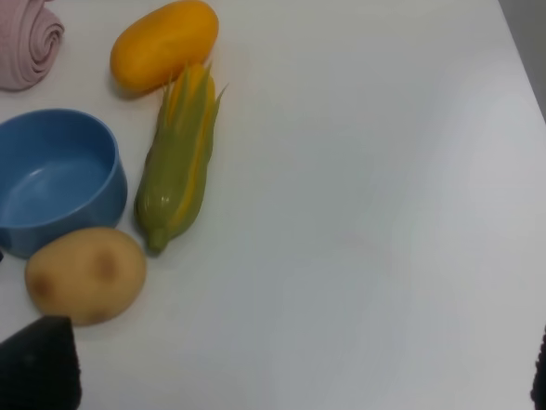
Prompt: Going 0.7 m along the direction the fingers point: short of the blue bowl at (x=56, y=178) still?
Response: no

Prompt: left or right of the jaws: the toy corn cob
Response: left

Prompt: How far in front of the tool tip does the potato sit along the approach axis, ignoring sideways offset (m)? Leave out the unit.
Response: 0.218

Prompt: How far to the side of the end effector does the blue bowl lie (m)? Leave out the unit. Count right as positive.
Response: -0.202

Prompt: How far is the toy corn cob in front of your fingers, counting only the direction they point (m)? Leave out the unit.
Response: 0.320

Prompt: Tell me the sideways distance I'd have to cover to line up with the potato. Use m. Leave out the unit. Count right as positive.
Response: -0.136

